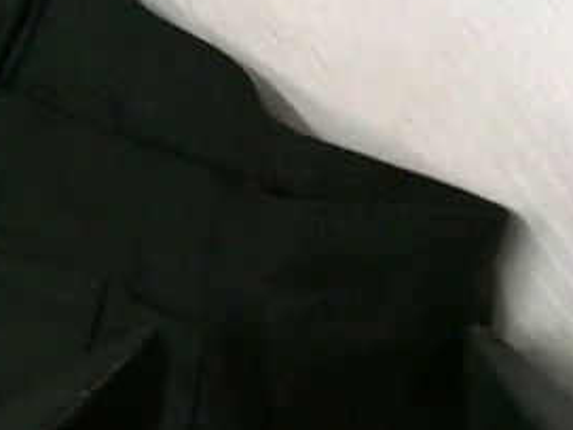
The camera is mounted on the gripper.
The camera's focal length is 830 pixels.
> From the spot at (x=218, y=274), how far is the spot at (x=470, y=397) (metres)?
0.066 metres
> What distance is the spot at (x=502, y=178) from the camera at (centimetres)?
15.8 centimetres
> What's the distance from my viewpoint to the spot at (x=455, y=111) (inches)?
6.5 inches
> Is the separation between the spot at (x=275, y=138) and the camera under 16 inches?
Yes
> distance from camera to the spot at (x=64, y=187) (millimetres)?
212 millimetres
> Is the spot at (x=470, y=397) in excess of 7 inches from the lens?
No
